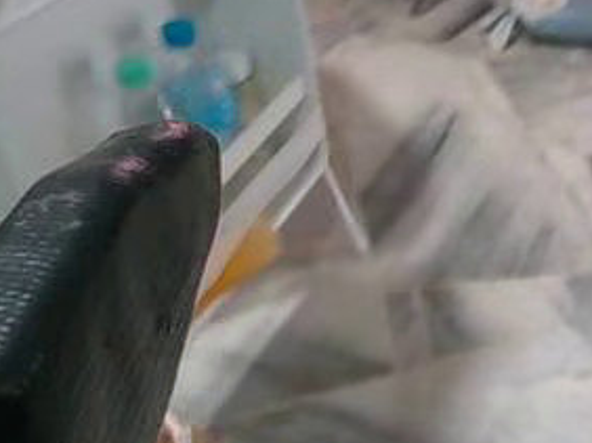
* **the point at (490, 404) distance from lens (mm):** 1011
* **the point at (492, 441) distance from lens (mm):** 975
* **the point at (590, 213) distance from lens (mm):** 1212
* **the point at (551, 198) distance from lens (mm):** 1249
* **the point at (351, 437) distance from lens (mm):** 1014
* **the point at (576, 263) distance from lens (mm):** 1143
